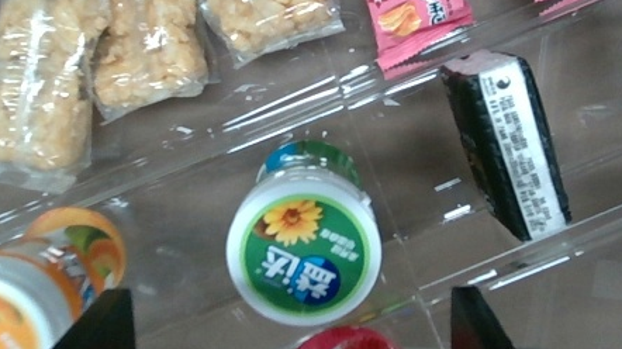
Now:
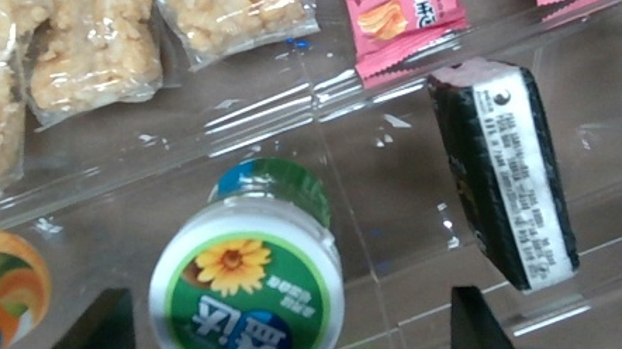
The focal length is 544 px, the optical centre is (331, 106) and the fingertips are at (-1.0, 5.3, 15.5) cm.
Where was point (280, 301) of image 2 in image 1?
[331, 249]
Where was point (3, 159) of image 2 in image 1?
[75, 150]
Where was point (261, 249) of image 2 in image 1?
[314, 208]
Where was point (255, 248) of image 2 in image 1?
[310, 207]
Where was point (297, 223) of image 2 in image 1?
[341, 186]
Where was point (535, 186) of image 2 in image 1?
[532, 155]
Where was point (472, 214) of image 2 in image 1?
[481, 181]
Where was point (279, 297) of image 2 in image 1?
[329, 245]
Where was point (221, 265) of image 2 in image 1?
[284, 221]
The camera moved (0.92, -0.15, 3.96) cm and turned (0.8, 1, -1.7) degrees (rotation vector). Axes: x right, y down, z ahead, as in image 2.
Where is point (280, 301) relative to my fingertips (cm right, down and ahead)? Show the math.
In image 1: (331, 249)
Lens distortion: small
With the camera's turn undone = (331, 249) rotated by (-0.8, -1, 1.7) degrees = (317, 257)
Shift in y = 257 - 301 = -44 px
Pixels from centre = 257 - 106 = 151 px
Depth = (focal length × move down - pixels from centre × move ahead) / shift = (544 × (-0.15) - 151 × 3.96) / (-44) = (-81.6 - 597.96) / (-44) = -679.56 / (-44) = 15.4 cm
Right of the camera = (x - centre x) × depth / focal length = (280 - 331) × 15.4 / 544 = -1.4 cm
Down from the camera = (y - centre y) × depth / focal length = (301 - 106) × 15.4 / 544 = 5.5 cm
Offset = (right, down, depth) - fingertips = (-1.4, 5.5, 15.4) - (-1.0, 5.3, 15.5) = (-0.4, 0.2, -0.1) cm
If I closed now, would that point be between the fingertips? yes
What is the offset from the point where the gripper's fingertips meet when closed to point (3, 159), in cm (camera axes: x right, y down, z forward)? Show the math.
In image 1: (75, 150)
Lens distortion: small
With the camera's turn undone = (75, 150) rotated by (-0.8, -1, 1.7) degrees = (62, 150)
Shift in x = 62 - 3 = 59 px
Pixels from centre = 62 - 331 = -269 px
Depth = (focal length × move right - pixels from centre × move ahead) / shift = (544 × 0.92 - (-269) × 3.96) / 59 = (500.48 - (-1065.24)) / 59 = 1565.72 / 59 = 26.5 cm
Right of the camera ≈ -16.1 cm
Down from the camera ≈ 2.6 cm
Offset = (right, down, depth) - fingertips = (-16.1, 2.6, 26.5) - (-1.0, 5.3, 15.5) = (-15.1, -2.7, 11.0) cm
If I closed now, would that point be between the fingertips? no
